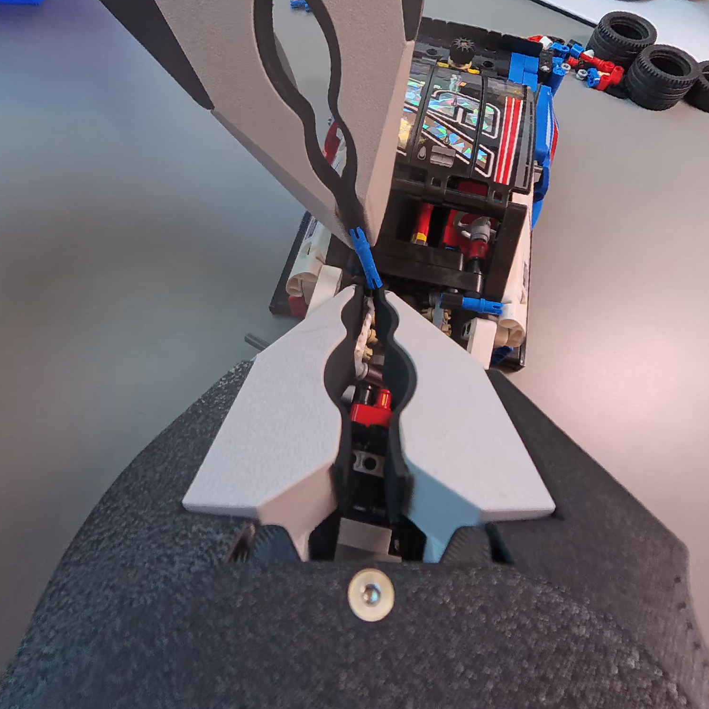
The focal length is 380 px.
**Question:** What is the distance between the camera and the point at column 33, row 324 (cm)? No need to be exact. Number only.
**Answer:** 19

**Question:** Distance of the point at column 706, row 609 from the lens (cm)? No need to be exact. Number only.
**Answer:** 15

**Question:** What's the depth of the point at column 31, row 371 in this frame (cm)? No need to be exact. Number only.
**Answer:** 18

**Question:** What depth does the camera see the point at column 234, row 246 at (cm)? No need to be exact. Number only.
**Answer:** 21

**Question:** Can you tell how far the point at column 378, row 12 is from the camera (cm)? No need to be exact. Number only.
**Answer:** 9

